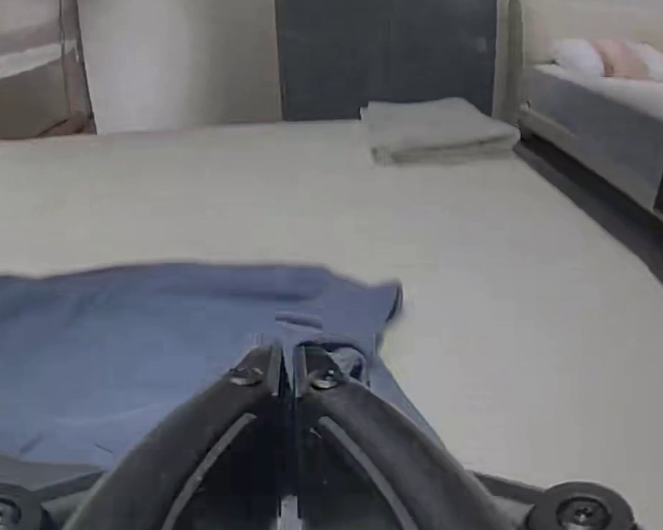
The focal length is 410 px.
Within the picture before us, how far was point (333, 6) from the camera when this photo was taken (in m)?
2.15

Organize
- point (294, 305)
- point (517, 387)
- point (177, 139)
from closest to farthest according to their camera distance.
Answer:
point (517, 387) → point (294, 305) → point (177, 139)

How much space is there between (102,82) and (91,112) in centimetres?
22.7

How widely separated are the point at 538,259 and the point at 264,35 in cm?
232.9

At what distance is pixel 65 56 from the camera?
1.97 meters

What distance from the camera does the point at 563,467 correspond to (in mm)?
265

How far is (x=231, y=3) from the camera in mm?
2096

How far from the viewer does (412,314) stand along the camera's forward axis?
421 millimetres

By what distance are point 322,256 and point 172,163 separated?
18.84 inches

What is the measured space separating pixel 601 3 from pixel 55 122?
340.9 centimetres

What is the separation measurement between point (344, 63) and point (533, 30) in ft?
4.03

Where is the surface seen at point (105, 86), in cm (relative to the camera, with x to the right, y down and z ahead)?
(-153.9, -115.2, 231.4)

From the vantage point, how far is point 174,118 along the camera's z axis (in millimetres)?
2483

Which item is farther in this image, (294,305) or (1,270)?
(1,270)

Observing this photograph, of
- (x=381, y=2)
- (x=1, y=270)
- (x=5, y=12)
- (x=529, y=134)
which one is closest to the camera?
(x=1, y=270)

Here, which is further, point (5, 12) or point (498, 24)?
point (498, 24)

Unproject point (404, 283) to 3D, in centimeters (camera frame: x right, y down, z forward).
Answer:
(8.2, 2.3, 46.4)

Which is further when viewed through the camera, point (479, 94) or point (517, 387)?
point (479, 94)

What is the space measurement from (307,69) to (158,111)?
104.6cm

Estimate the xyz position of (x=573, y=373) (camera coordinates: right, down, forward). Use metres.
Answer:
(0.221, 0.109, 0.338)

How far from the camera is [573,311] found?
40.6 centimetres

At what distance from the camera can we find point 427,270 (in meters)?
0.48

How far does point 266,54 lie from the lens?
2298mm
